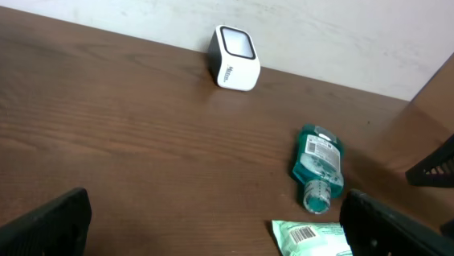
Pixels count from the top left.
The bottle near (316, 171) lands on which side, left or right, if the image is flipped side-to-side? left
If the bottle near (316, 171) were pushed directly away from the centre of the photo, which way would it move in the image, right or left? right
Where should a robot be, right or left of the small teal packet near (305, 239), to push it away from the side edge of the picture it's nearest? right
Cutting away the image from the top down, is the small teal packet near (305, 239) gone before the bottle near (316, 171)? no
